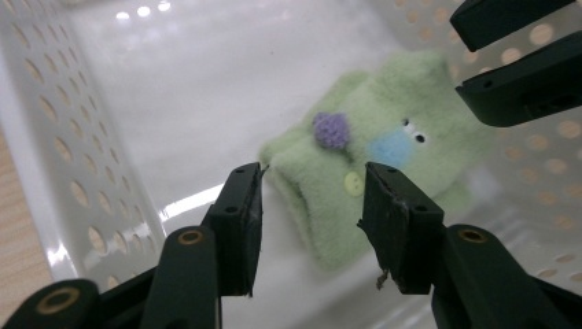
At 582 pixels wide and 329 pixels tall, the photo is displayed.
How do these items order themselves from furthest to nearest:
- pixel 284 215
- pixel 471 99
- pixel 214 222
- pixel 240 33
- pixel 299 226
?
1. pixel 240 33
2. pixel 284 215
3. pixel 299 226
4. pixel 471 99
5. pixel 214 222

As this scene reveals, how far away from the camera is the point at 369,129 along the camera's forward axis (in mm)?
136

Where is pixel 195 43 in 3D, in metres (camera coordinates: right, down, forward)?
(-0.061, -0.077, 0.189)

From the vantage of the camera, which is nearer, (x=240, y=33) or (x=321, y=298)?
(x=321, y=298)

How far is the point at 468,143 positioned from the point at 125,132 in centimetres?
18.1

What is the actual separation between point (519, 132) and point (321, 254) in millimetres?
134

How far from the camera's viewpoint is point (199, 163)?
6.52 inches

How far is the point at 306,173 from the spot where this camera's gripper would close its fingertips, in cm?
1.8

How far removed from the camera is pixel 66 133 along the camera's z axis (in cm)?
10.3

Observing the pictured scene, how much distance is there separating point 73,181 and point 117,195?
0.031 m

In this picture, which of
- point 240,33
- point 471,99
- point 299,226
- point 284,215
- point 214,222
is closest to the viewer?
point 214,222

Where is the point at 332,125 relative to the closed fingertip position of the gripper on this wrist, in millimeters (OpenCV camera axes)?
(9, -25, 20)

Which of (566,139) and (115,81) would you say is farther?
(115,81)

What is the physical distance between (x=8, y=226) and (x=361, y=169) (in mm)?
168

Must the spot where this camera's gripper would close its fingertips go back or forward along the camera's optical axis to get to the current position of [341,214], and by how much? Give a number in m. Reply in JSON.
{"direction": "forward", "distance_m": 0.018}

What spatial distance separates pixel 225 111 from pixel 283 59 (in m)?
0.053

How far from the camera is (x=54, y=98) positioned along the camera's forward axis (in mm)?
107

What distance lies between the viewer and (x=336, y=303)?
0.155 m

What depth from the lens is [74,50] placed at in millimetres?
158

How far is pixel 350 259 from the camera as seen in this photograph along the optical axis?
13.7cm

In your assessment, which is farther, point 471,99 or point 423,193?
point 471,99

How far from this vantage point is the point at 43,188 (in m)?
0.077

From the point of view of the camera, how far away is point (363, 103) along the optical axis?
140 mm

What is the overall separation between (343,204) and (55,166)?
10.5 cm

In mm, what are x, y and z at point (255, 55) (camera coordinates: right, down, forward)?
(-23, -71, 193)

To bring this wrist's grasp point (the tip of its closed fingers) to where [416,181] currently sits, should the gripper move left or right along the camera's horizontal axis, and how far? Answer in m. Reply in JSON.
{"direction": "right", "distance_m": 0.049}

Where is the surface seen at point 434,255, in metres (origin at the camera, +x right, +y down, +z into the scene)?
(0.034, 0.022, 0.071)
